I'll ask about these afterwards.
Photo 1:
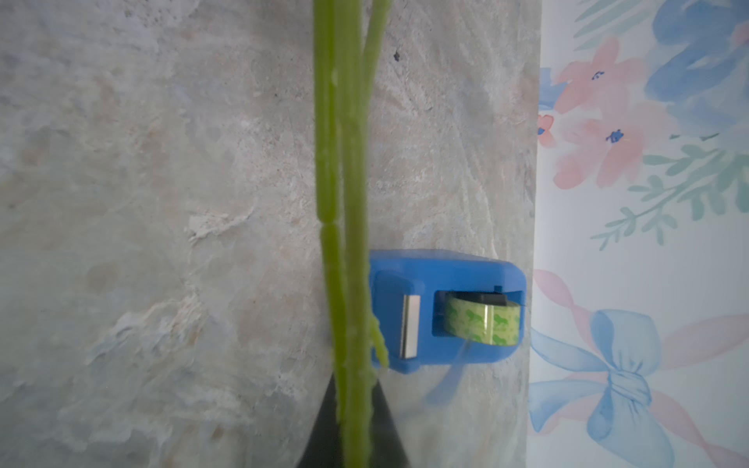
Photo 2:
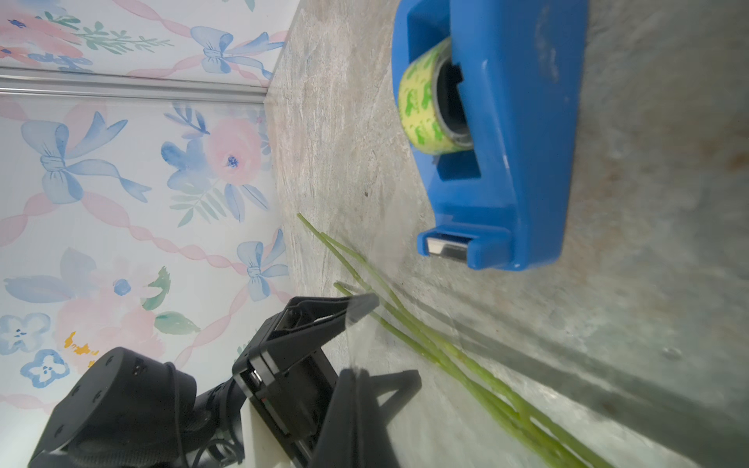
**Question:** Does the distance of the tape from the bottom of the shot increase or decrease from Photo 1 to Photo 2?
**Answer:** increase

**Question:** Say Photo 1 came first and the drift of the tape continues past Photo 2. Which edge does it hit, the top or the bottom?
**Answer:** the top

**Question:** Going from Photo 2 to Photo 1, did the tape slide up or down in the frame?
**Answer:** down

